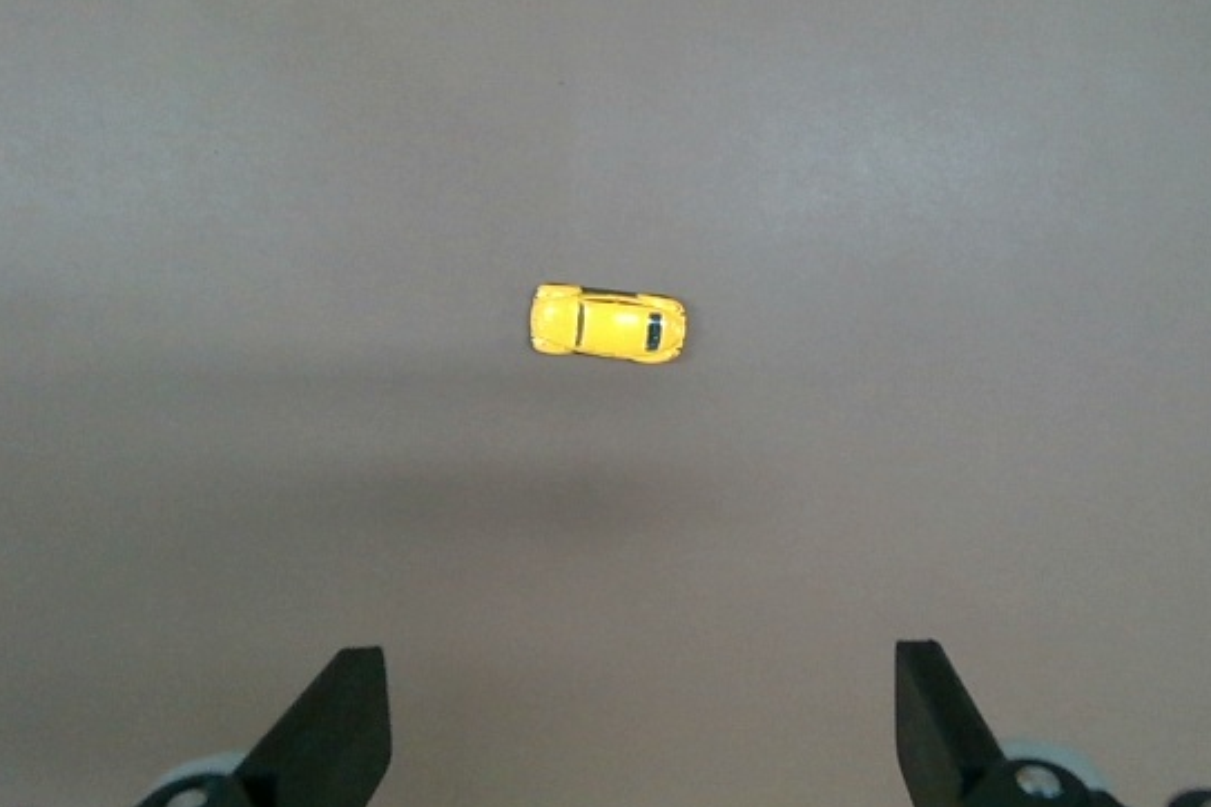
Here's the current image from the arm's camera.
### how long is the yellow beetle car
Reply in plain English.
Approximately 4.1 inches.

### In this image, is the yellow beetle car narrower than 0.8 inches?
no

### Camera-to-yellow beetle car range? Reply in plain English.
Its depth is about 22.3 inches.

